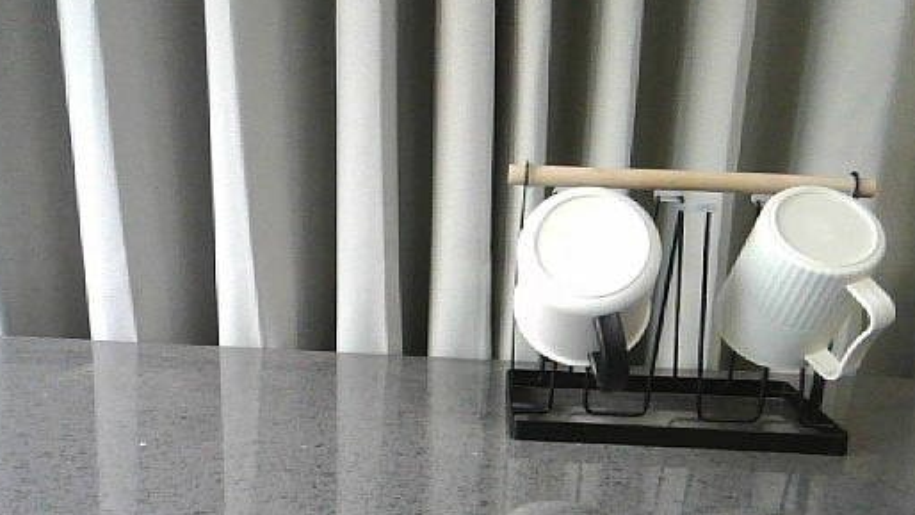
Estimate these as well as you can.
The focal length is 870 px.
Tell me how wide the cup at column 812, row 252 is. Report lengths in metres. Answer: roughly 0.096 m
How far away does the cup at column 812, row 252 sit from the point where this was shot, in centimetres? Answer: roughly 51.6 cm
